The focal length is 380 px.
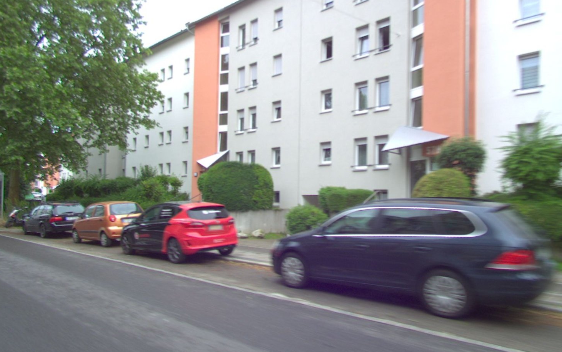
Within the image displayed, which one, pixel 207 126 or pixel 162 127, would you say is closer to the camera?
pixel 207 126

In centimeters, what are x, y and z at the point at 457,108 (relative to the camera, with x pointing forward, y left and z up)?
(1442, -672, 249)

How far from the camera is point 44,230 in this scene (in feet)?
53.6

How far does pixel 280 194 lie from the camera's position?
2194 cm

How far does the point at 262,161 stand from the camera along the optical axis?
23097 mm

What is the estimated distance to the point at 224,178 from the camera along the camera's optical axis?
19372 millimetres

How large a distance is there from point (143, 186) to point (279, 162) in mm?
9268

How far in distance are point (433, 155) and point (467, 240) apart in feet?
38.8

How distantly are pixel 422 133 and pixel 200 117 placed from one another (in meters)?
15.8

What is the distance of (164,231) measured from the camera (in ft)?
31.1

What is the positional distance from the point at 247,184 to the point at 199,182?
394cm

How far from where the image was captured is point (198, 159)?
26444 mm

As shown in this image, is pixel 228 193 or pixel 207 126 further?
pixel 207 126

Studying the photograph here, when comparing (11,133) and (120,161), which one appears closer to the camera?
(11,133)

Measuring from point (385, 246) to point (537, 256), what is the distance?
1788 millimetres

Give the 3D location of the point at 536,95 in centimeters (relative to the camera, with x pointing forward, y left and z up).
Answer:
(1432, -972, 296)

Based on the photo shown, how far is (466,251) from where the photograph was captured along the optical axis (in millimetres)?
4549

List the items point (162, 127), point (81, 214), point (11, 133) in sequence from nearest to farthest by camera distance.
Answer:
point (81, 214)
point (11, 133)
point (162, 127)

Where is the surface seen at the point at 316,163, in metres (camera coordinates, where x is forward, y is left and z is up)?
(20.20, -1.89, 0.64)

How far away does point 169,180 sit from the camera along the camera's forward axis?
26608mm

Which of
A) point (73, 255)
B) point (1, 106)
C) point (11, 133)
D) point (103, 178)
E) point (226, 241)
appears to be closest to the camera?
point (226, 241)

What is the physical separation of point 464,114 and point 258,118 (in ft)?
40.4

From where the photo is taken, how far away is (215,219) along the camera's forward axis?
31.1ft
